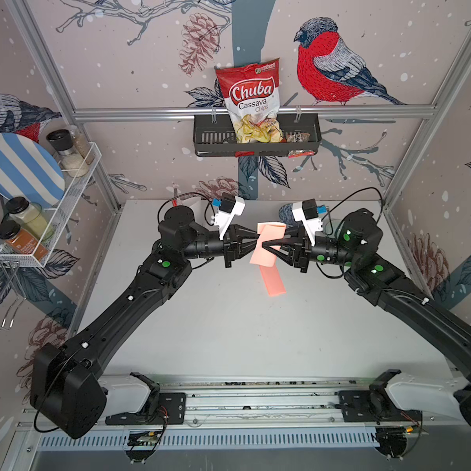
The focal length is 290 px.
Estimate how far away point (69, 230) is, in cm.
96.9
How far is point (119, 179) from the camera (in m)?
1.185
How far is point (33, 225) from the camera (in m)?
0.673
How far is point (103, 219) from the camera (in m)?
1.211
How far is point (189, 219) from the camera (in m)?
0.545
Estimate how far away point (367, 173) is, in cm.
119.9
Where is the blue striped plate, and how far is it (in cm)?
(34, 175), 75.3 cm
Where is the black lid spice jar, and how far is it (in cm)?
(73, 165), 84.2 cm
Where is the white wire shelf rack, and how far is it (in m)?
(52, 232), 0.723 m
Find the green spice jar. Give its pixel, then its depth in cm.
(30, 216), 65.6 cm
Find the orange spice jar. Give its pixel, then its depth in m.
(25, 242), 0.634 m
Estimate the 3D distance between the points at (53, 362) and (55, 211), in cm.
43.5
